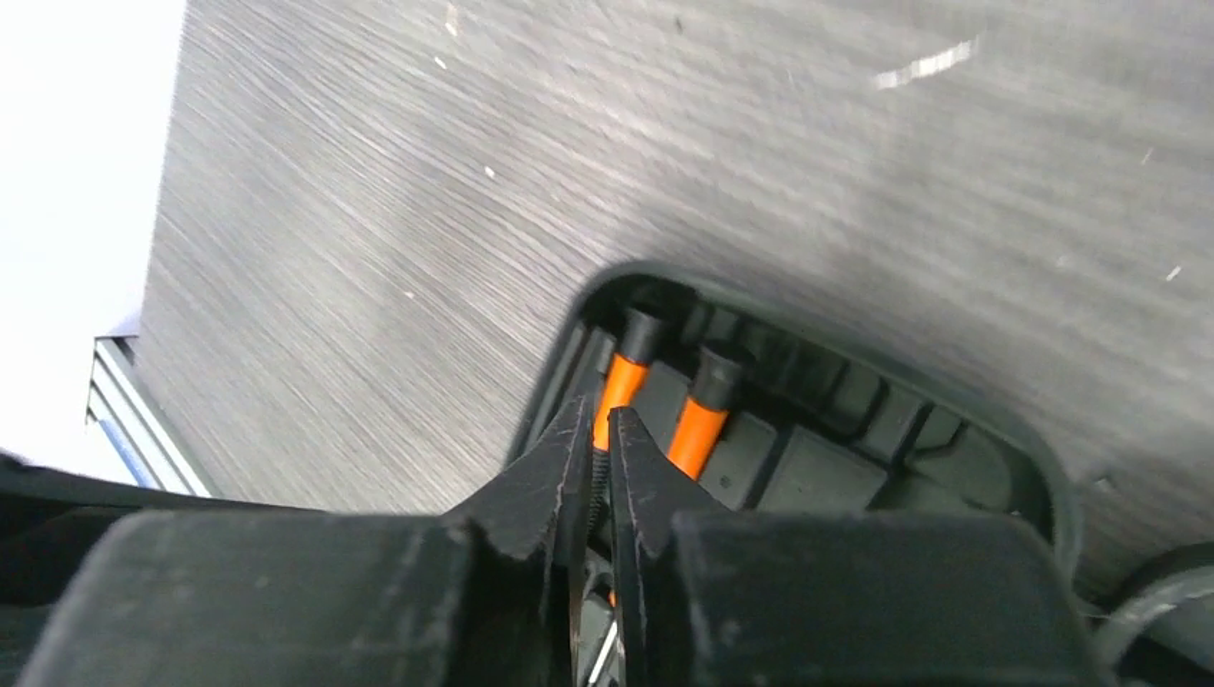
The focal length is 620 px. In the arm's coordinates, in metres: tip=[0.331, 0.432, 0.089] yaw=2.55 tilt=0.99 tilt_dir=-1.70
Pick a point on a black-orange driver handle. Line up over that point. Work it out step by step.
Black-orange driver handle: at (646, 325)
Where the gripper would land: (683, 398)
Gap right in the picture ≈ -0.010 m
Gap up in the picture ≈ 0.021 m
Picture right, in the arm's axes = (cos(yaw), sin(yaw)) = (cos(2.55), sin(2.55)) = (-0.830, 0.558)
Picture up, in the arm's axes = (-sin(yaw), cos(yaw)) = (-0.558, -0.830)
Move = gap right × picture right + gap up × picture up = -0.010 × (-0.830, 0.558) + 0.021 × (-0.558, -0.830) = (-0.003, -0.023) m
New position = tip + move = (0.331, 0.432) + (-0.003, -0.023) = (0.328, 0.409) m
Distance to move = √((-0.003)² + (-0.023)²) = 0.023 m
Lined up before moving (within 0.02 m)? 0.023 ≥ 0.02, so no
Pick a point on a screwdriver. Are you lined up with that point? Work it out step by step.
Screwdriver: at (726, 358)
Where the gripper would land: (683, 398)
Gap right in the picture ≈ 0.017 m
Gap up in the picture ≈ 0.013 m
Picture right, in the arm's axes = (cos(yaw), sin(yaw)) = (cos(2.55), sin(2.55)) = (-0.830, 0.558)
Picture up, in the arm's axes = (-sin(yaw), cos(yaw)) = (-0.558, -0.830)
Move = gap right × picture right + gap up × picture up = 0.017 × (-0.830, 0.558) + 0.013 × (-0.558, -0.830) = (-0.021, -0.001) m
New position = tip + move = (0.331, 0.432) + (-0.021, -0.001) = (0.310, 0.431) m
Distance to move = √((-0.021)² + (-0.001)²) = 0.021 m
Lined up (within 0.02 m)? 0.021 ≥ 0.02, so no
